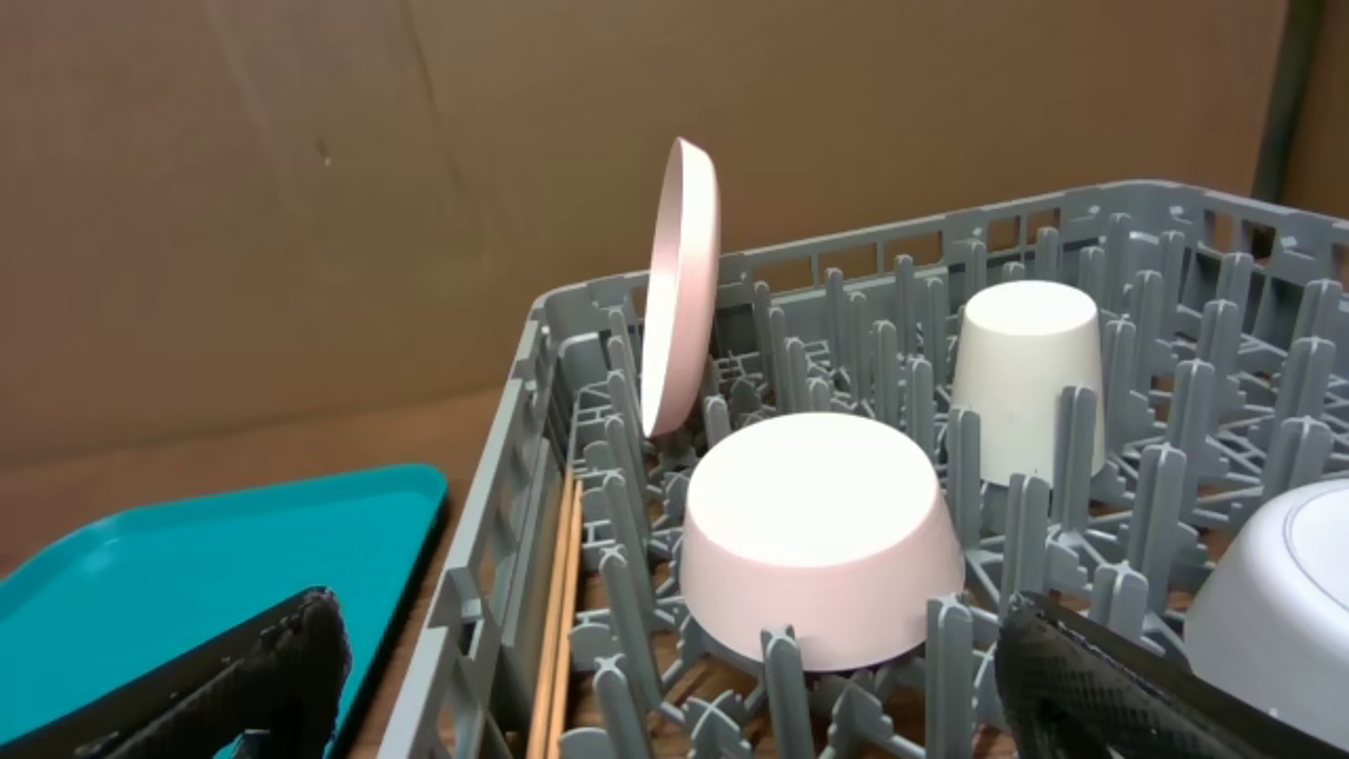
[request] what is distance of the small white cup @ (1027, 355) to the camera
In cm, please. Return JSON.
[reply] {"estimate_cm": 31.1}
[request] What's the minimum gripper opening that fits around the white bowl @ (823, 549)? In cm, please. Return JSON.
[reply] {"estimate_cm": 10.5}
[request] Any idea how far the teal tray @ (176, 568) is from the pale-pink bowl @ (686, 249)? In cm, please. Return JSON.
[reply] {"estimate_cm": 41.6}
